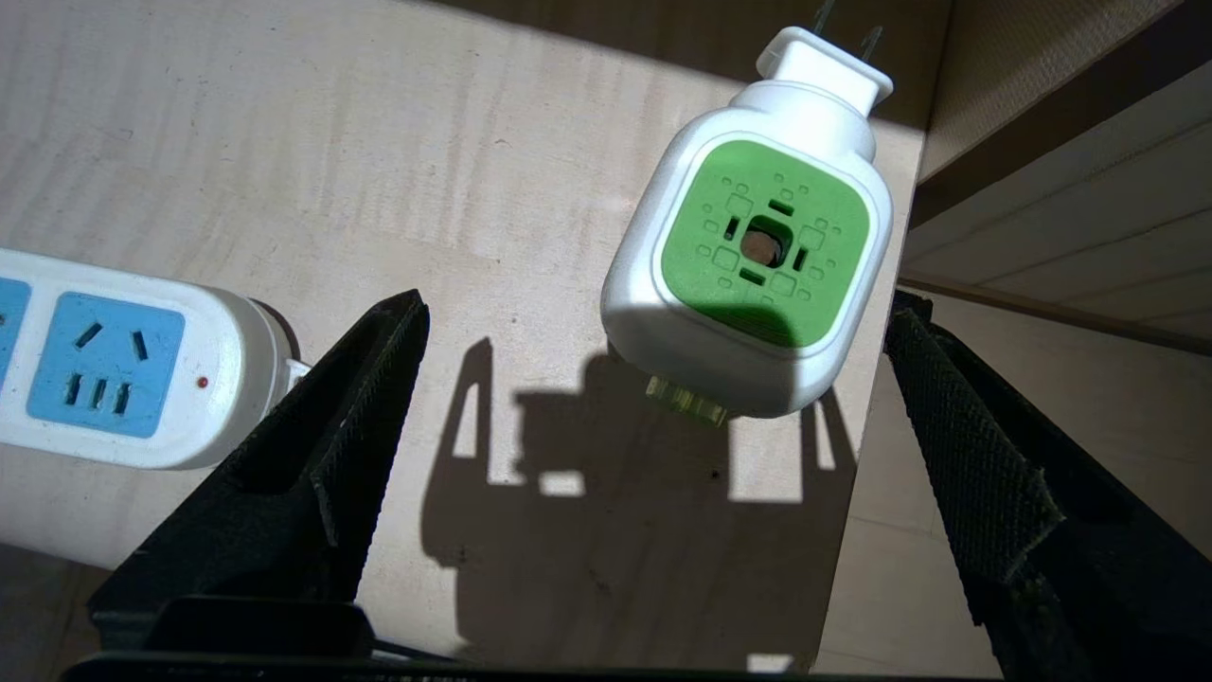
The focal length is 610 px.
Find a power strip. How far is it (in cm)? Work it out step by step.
Position in the image: (149, 367)
Edge pixels: (124, 464), (159, 279)
Apparent size = sqrt((159 - 124)^2 + (464 - 279)^2) = 188 px
True size ≈ 5.0 cm
Distance = focal length * true size / apparent size = 610 * 5.0 / 188 = 16.2 cm
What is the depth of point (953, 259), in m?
0.746
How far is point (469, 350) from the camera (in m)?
0.189
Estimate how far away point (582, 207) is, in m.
0.190
